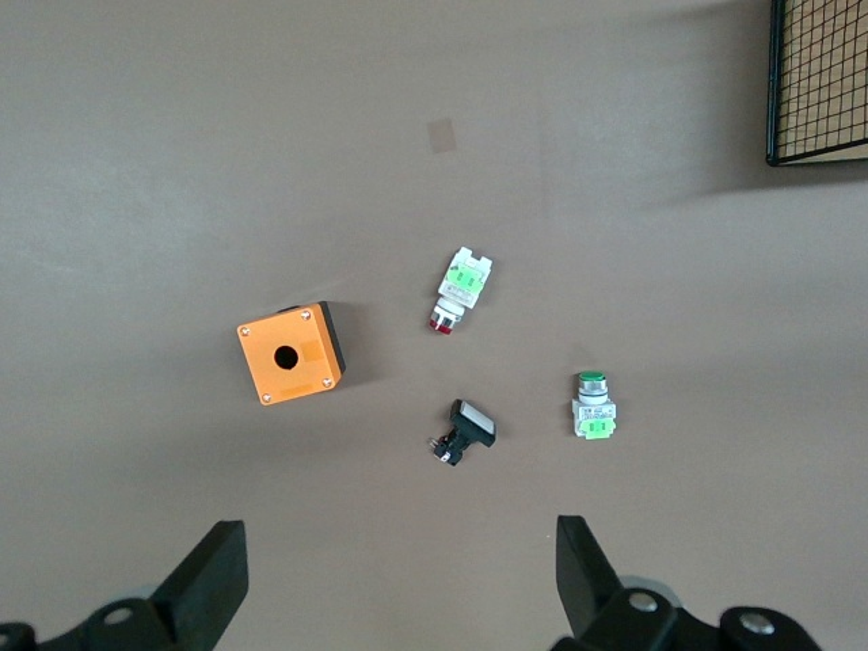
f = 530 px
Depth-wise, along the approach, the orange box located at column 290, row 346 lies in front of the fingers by 12 in.
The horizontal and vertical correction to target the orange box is 5 in left and 1 in up.
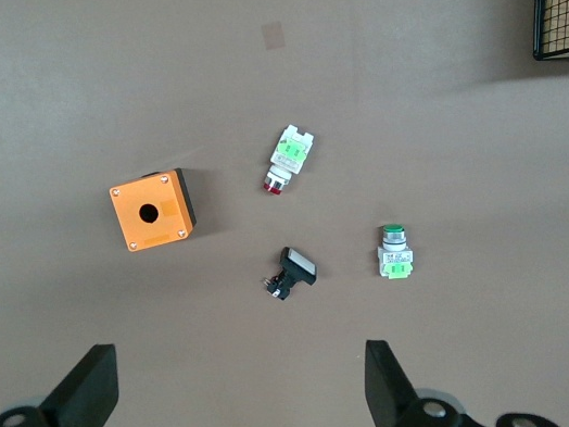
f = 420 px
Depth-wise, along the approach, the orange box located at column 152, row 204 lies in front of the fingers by 12 in.
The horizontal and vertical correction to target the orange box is 5 in left and 1 in up.
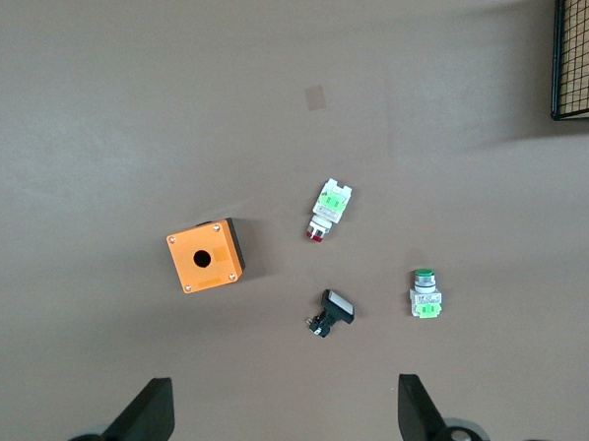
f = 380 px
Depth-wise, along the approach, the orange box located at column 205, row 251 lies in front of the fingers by 12 in.
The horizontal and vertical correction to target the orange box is 5 in left and 1 in up.
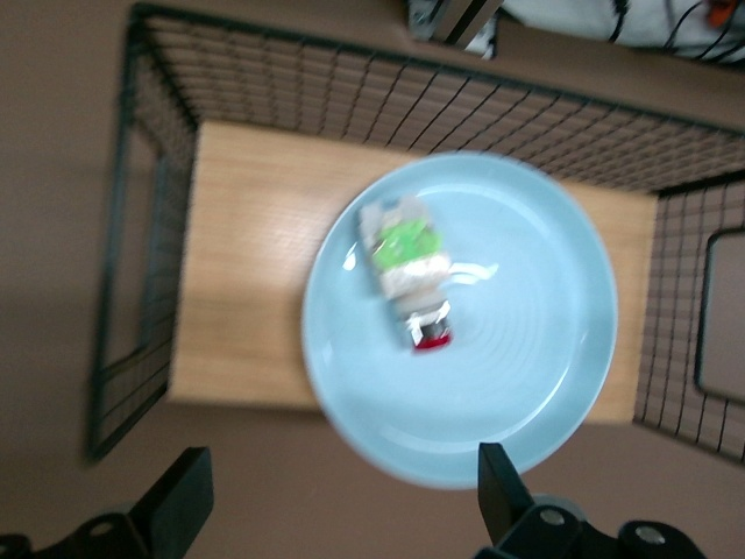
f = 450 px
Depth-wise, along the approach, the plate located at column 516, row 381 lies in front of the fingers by 5 in.
